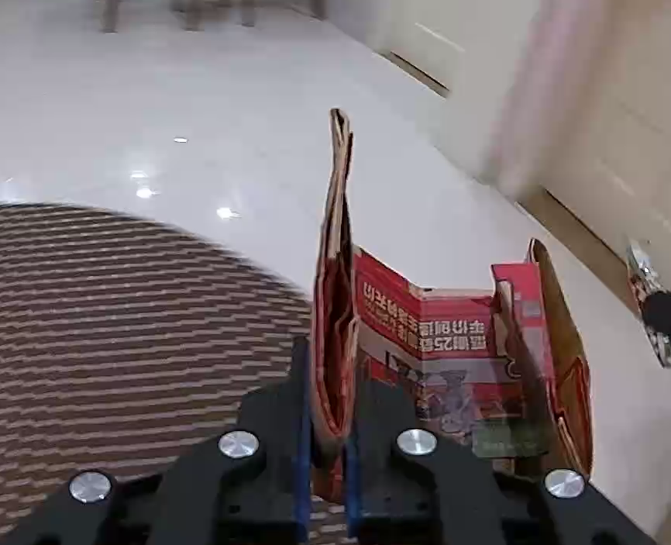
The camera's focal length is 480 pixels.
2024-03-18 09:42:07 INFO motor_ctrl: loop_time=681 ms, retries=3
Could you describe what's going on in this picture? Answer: A black gripper is holding the edge of an open red and brown cardboard box or bag with printed writing on it. Below it is a round brown striped mat on a shiny white floor. Pale doors line the right side, and some furniture legs are visible in the background.
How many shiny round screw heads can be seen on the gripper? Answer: There are four shiny round screw heads.
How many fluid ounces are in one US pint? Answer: There are 16 US fluid ounces in one US pint.
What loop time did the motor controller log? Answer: The logged loop time was 681 ms.
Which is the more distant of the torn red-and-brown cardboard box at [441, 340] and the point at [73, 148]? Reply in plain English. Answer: The point at [73, 148] sits farther back.
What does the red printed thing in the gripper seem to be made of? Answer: Cardboard or thick paper
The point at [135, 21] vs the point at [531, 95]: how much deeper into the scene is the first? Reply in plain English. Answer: My estimate is 1.01 m.
